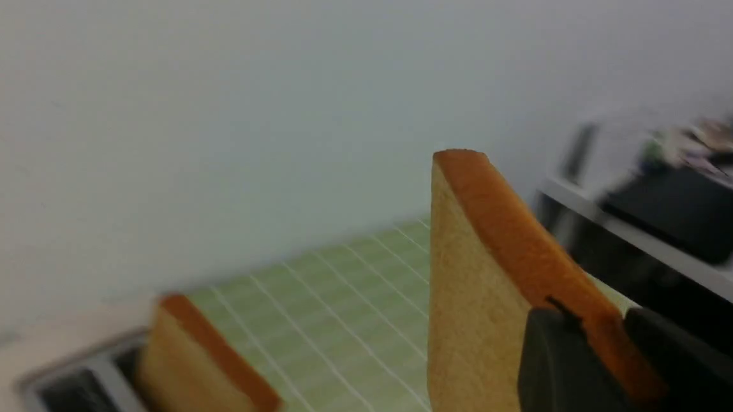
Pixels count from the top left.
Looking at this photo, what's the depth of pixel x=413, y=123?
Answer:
I'd estimate 78.1cm.
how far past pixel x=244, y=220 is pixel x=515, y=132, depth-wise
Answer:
Close to 25.5cm.
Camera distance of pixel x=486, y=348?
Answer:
Pixel x=486, y=348 sits about 15.4cm away.
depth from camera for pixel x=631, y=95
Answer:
Maybe 111.5cm.
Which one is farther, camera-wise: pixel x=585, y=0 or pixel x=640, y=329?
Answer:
Pixel x=585, y=0 is more distant.
